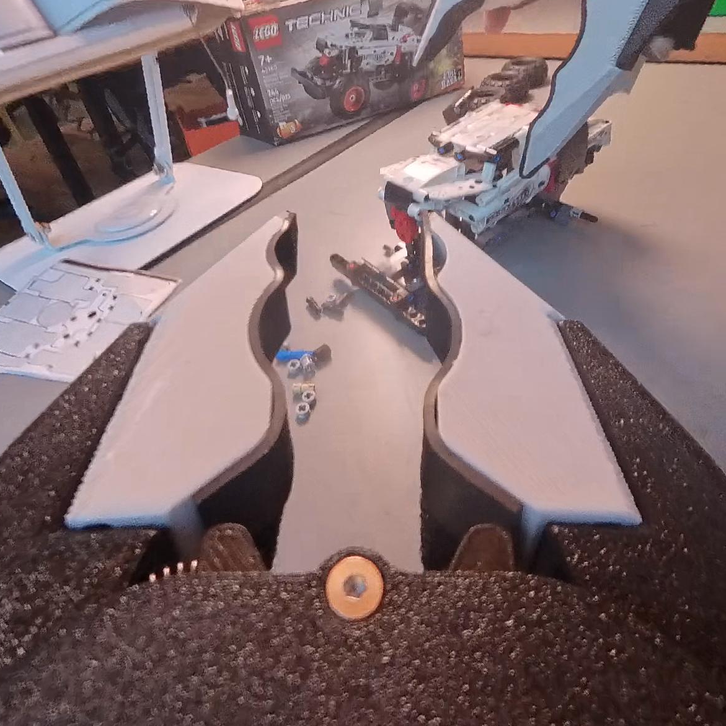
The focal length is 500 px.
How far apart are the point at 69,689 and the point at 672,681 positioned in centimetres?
5.5

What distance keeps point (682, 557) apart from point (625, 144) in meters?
0.469

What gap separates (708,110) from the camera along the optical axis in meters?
0.443

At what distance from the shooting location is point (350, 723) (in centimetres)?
5.0

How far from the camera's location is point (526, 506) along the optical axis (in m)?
0.068

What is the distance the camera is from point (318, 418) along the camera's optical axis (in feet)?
0.888

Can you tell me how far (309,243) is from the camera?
0.391 meters

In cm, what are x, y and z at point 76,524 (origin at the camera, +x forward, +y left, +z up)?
(6.7, 3.5, -1.9)

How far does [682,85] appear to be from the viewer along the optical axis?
494mm

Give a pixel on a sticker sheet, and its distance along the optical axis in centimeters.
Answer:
(67,312), 36.8 centimeters

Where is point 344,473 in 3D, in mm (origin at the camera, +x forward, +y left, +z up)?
(246, 8, -48)

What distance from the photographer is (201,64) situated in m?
1.829

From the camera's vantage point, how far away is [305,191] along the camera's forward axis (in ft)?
1.504

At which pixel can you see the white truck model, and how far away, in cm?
[488, 177], 28.0 cm
